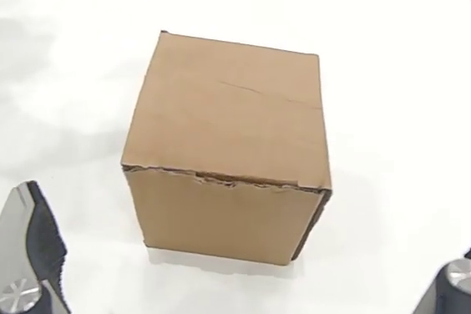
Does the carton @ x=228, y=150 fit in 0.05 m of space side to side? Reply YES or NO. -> NO.
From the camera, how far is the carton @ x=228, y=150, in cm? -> The range from the camera to the carton @ x=228, y=150 is 16.4 cm.
